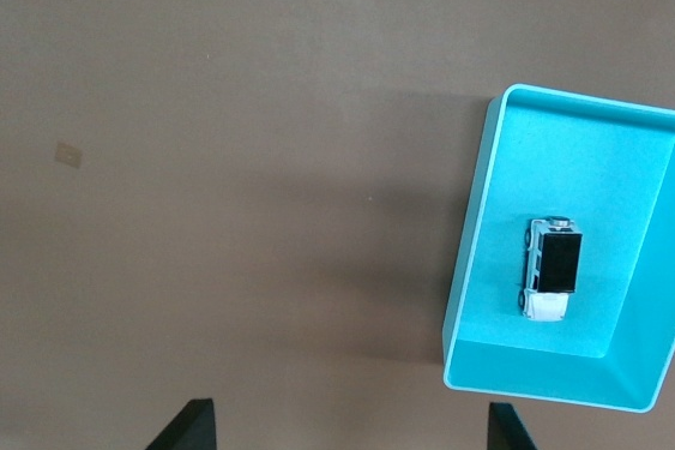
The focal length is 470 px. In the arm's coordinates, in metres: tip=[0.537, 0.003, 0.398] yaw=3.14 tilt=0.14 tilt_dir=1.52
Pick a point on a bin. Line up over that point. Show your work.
Bin: at (474, 244)
Where the gripper would land: (375, 209)
Gap right in the image: about 0.098 m
Gap up in the image: about -0.017 m
Image right, in the arm's axes = (cos(yaw), sin(yaw)) = (cos(3.14), sin(3.14)) = (-1.000, 0.002)
Image up, in the arm's axes = (-sin(yaw), cos(yaw)) = (-0.002, -1.000)
Move = gap right * image right + gap up * image up = 0.098 * (-1.000, 0.002) + (-0.017) * (-0.002, -1.000) = (-0.098, 0.017) m
Target = tip + move = (0.537, 0.003) + (-0.098, 0.017) = (0.439, 0.020) m
Length of the move = sqrt((-0.098)^2 + 0.017^2) = 0.099 m
Lined up to begin with (within 0.02 m)? 0.099 >= 0.02, so no
